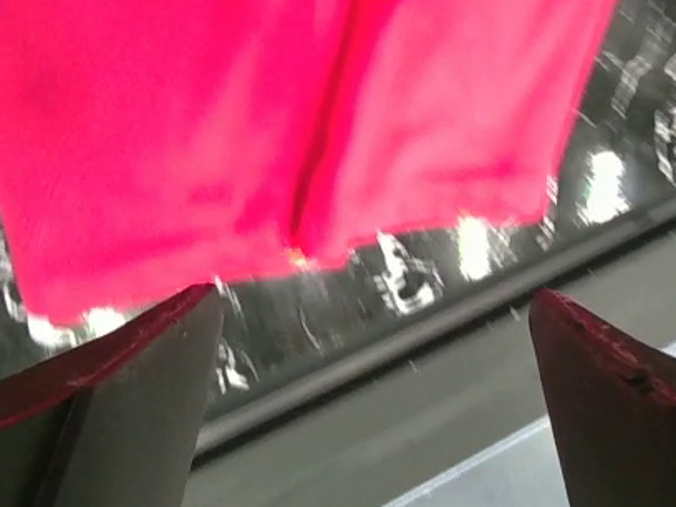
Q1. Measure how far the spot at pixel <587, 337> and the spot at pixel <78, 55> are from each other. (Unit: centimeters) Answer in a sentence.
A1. Going straight from the spot at pixel <587, 337> to the spot at pixel <78, 55> covers 14.6 centimeters.

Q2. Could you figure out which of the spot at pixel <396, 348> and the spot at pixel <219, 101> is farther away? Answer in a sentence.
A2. Of the spot at pixel <396, 348> and the spot at pixel <219, 101>, the one with the larger depth is the spot at pixel <396, 348>.

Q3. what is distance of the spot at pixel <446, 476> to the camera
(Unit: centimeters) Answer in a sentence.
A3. Looking through the camera, the spot at pixel <446, 476> is about 41.4 centimeters away.

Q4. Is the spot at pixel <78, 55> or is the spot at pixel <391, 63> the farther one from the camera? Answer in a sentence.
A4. Of the spot at pixel <78, 55> and the spot at pixel <391, 63>, the one with the larger depth is the spot at pixel <391, 63>.

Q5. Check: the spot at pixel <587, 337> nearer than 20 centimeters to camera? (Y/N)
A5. Y

